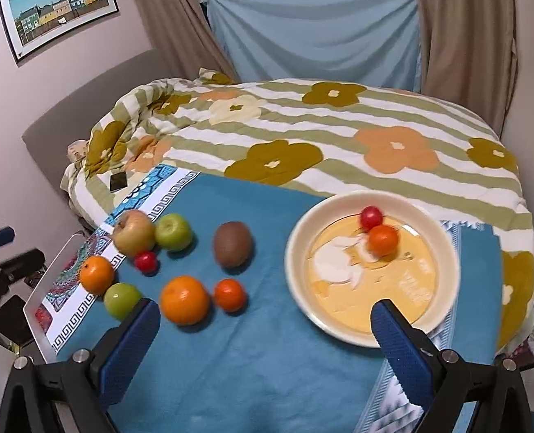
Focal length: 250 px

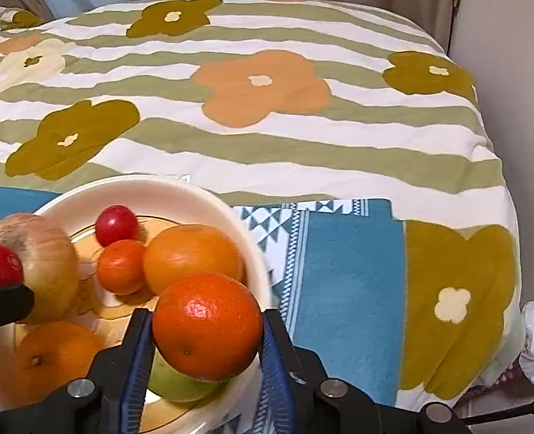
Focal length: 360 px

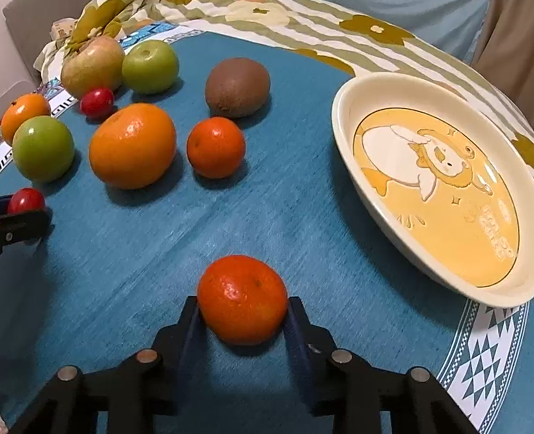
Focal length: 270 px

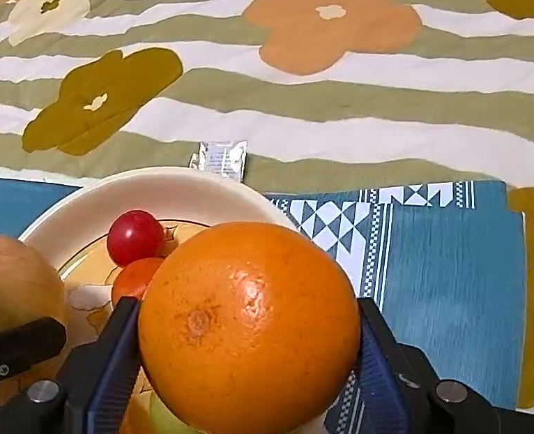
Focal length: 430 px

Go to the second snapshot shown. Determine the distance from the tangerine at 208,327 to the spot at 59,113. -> 30.7 inches
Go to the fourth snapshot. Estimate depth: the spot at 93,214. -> 9.5 inches
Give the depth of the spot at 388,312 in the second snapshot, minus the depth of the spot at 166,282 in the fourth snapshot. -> 4.3 inches
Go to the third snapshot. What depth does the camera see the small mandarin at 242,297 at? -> 3.9 inches
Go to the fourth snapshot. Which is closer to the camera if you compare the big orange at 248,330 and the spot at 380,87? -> the big orange at 248,330
